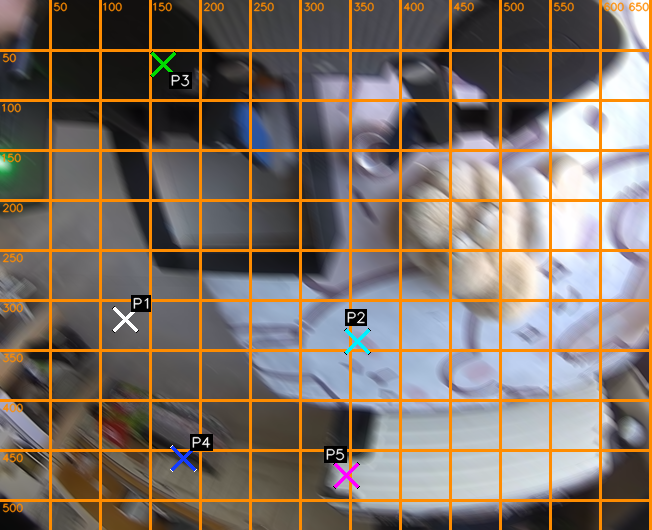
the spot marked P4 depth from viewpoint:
0.939 m
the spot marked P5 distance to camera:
0.348 m
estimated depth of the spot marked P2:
0.376 m
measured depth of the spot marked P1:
0.877 m
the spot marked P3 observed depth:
0.053 m
